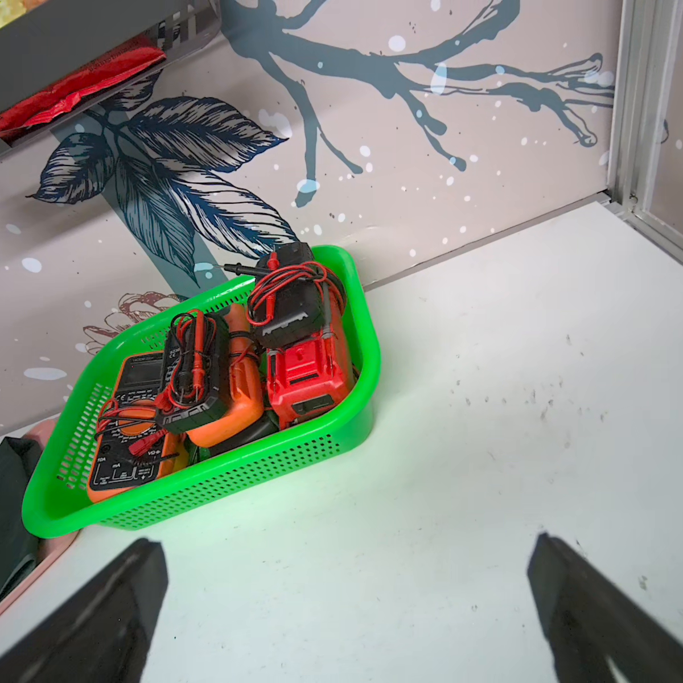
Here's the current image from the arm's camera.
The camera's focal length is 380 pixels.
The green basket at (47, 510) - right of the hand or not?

nope

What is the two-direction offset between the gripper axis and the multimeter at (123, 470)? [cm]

21.7 centimetres left and 18.6 centimetres down

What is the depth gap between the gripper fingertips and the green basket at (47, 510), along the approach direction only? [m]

0.191 metres

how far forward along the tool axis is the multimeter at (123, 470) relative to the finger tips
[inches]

8.5 inches

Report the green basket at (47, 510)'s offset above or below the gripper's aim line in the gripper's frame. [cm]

21.0 centimetres down

